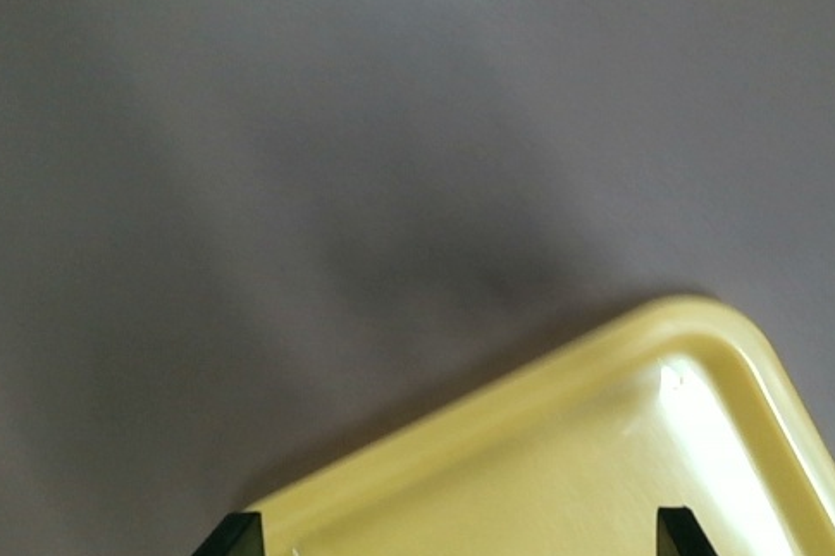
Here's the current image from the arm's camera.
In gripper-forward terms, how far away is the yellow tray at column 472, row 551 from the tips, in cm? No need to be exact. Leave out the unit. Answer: 13
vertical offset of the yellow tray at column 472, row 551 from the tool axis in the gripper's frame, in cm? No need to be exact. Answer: down 8
